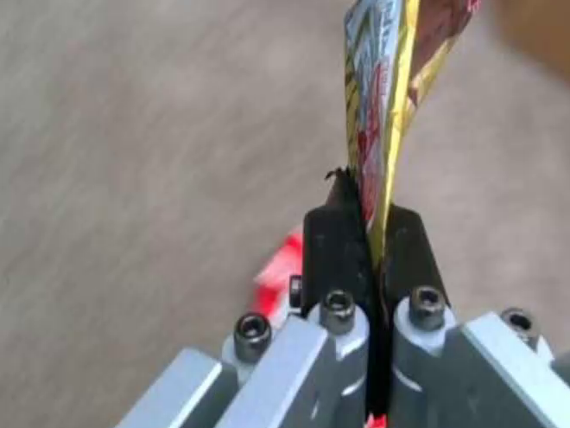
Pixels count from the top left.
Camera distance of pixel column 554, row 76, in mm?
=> 784 millimeters
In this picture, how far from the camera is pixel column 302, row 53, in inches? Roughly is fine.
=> 18 inches
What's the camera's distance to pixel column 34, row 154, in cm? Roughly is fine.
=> 31 centimeters
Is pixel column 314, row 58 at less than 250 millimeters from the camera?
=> no
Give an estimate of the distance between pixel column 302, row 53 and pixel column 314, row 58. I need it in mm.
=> 17 millimeters
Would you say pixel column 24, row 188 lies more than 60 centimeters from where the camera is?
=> no
